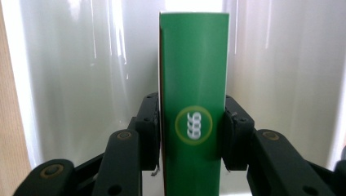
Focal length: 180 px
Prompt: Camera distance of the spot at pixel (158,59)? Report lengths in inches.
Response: 8.3 inches.

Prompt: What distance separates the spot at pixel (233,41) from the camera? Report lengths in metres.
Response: 0.208 metres.

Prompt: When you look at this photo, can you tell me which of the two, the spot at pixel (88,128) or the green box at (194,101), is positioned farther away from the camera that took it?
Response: The spot at pixel (88,128).

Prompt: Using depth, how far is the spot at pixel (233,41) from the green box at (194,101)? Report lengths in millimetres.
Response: 162 millimetres.

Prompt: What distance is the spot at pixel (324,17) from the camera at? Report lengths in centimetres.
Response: 19.7 centimetres.

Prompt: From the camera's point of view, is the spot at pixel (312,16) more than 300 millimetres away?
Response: No.

